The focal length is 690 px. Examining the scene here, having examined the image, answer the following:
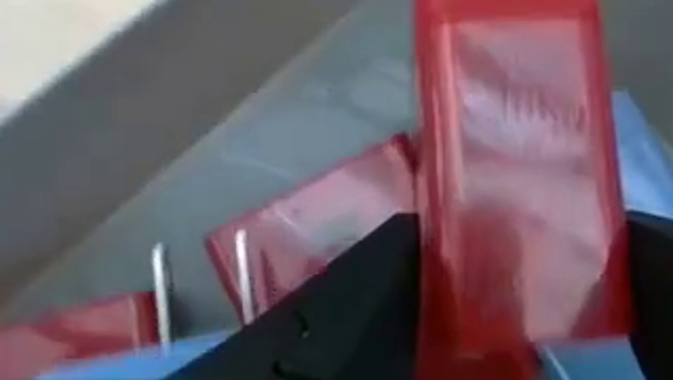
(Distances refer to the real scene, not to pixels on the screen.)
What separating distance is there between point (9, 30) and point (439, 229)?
0.429ft

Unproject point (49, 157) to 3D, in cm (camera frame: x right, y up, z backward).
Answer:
(-4.8, 0.6, -12.8)

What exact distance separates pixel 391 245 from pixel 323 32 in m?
0.091

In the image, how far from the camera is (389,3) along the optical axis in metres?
0.171

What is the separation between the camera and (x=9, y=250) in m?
0.145

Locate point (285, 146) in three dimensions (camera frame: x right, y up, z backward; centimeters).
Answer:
(-1.1, 1.0, -16.7)

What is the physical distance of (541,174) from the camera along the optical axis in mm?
92

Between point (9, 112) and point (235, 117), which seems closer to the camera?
point (9, 112)

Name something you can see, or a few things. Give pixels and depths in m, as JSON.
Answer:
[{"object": "red packet", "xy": [509, 193], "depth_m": 0.092}]

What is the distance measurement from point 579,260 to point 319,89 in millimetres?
93

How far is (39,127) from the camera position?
0.119 m

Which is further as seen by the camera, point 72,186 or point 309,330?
point 72,186

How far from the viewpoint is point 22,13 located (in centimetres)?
17.7

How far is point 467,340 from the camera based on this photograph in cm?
9.0

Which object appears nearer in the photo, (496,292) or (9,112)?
(496,292)

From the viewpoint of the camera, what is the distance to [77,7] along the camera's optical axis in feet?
0.582

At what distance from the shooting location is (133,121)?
5.46 inches
